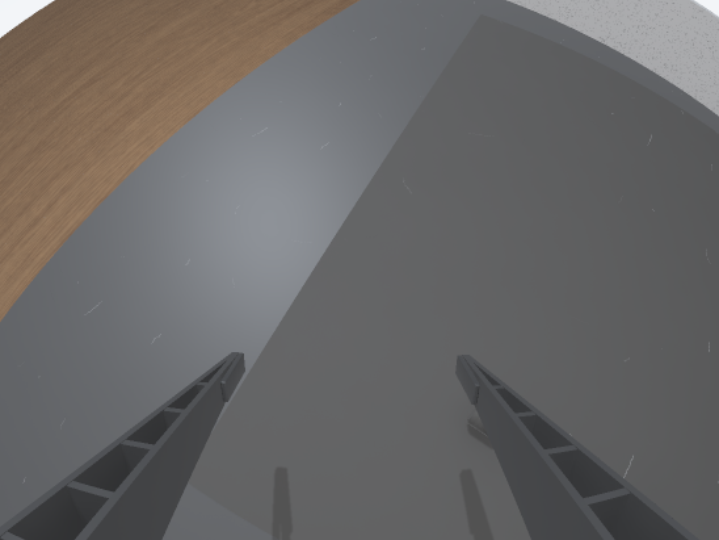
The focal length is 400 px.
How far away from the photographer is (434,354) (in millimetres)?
188

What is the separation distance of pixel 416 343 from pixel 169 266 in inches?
5.37

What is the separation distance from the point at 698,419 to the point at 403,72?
32.4 centimetres

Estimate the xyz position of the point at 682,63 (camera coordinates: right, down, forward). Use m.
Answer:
(0.414, -0.257, 0.351)

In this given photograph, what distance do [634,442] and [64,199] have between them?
1.840 metres

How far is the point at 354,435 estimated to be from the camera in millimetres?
168

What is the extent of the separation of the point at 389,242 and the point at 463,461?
0.388ft

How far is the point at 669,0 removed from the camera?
0.303m

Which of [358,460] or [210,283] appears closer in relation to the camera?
[358,460]

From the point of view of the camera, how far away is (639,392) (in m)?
0.180

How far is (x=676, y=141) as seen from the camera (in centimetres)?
29.2

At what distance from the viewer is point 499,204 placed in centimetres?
23.5

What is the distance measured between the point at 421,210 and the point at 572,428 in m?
0.144

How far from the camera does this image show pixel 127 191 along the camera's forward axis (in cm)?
22.8

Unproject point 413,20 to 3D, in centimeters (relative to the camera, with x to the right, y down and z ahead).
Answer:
(5.6, -24.7, 34.8)

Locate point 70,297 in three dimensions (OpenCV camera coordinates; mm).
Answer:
(-166, 17, 190)

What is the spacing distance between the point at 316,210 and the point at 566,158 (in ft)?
0.605

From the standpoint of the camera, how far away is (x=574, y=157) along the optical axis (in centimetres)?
26.2

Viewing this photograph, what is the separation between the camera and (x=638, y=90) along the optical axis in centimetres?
32.8
